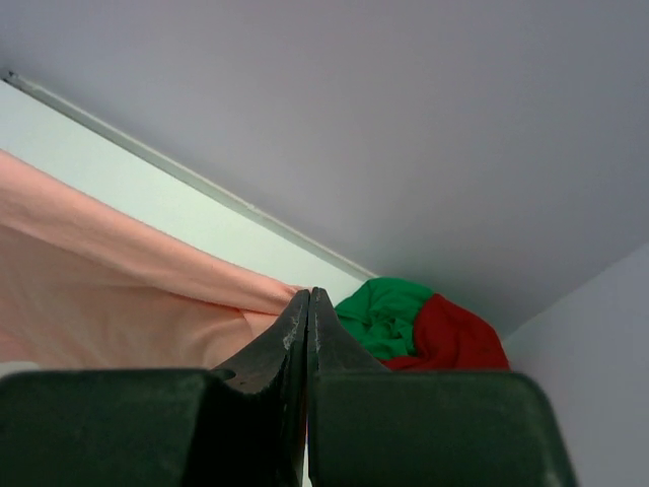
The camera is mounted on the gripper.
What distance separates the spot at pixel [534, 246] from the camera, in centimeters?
60.1cm
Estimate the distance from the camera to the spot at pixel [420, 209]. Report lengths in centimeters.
64.2cm
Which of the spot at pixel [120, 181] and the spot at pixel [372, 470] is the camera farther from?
The spot at pixel [120, 181]
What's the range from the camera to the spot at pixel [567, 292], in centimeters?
63.5cm
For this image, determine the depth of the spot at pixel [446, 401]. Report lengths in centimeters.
3.2cm
